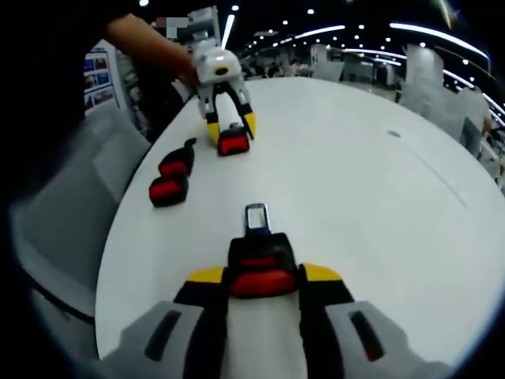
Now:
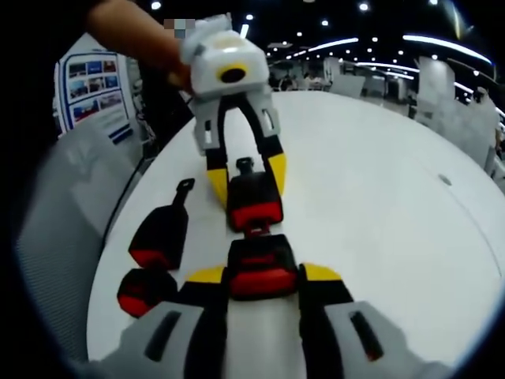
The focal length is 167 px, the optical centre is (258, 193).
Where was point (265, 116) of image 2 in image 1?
[241, 93]
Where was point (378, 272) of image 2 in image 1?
[312, 168]
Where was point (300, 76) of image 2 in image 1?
[286, 63]
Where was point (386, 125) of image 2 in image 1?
[353, 101]
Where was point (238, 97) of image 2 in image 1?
[224, 83]
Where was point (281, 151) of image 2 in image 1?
[251, 111]
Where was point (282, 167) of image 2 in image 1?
[253, 120]
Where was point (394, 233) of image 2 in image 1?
[329, 153]
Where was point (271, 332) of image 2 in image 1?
[243, 192]
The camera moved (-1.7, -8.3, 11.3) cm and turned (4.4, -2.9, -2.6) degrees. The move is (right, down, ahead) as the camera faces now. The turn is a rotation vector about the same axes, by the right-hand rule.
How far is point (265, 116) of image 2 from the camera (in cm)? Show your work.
Same point in image 1: (241, 93)
Lens distortion: too large to triangulate
Depth ~ 17.2 cm
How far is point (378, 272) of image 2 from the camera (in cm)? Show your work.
Same point in image 1: (312, 168)
Lens distortion: too large to triangulate
Depth ~ 10.4 cm
